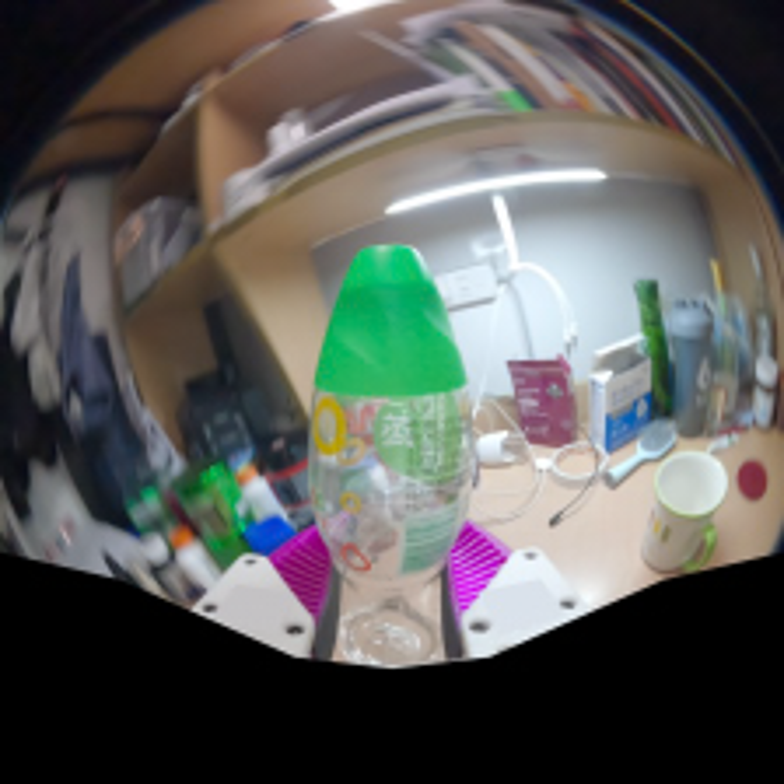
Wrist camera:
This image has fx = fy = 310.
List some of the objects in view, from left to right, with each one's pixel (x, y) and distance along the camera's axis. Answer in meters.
white cable: [502, 211], 0.345 m
white cable: [533, 488], 0.394 m
maroon packet: [544, 390], 0.441 m
blue and white box: [621, 400], 0.364 m

